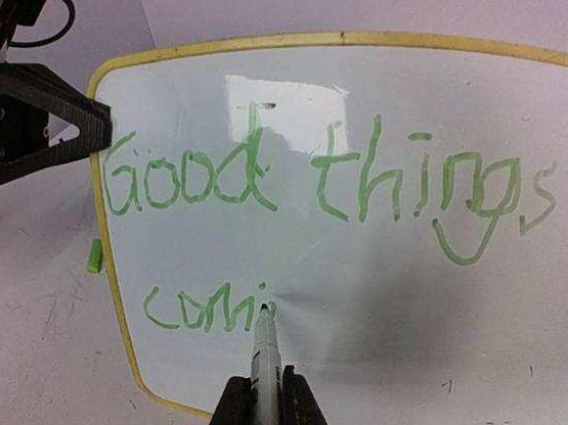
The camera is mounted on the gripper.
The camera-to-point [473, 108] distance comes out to 11.6 cm.
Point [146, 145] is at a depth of 15.3 cm.
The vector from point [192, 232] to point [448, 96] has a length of 12.3 cm.
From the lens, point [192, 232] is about 15.9 cm away.
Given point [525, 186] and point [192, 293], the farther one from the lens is point [192, 293].
